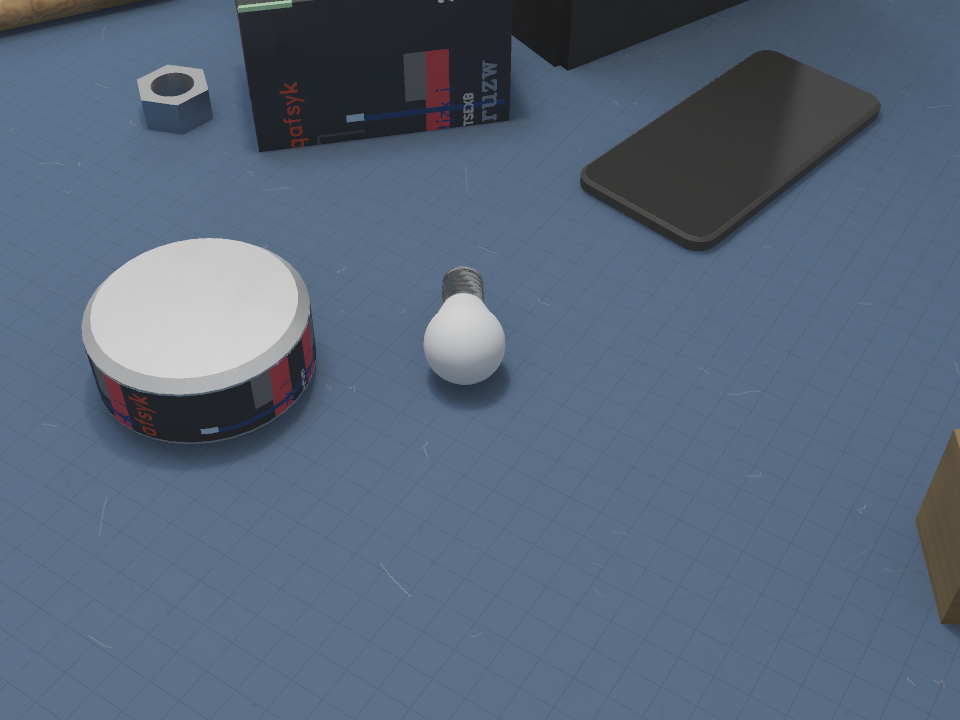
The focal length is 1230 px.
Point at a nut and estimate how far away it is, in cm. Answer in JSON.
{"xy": [175, 99], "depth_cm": 58.9}
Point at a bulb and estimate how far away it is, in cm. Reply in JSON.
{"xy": [464, 331], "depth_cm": 46.0}
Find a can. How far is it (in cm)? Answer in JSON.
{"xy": [200, 340], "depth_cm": 44.9}
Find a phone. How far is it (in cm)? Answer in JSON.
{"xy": [729, 148], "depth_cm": 57.8}
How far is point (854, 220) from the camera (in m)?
0.55
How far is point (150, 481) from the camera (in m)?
0.45
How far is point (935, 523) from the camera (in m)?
0.42
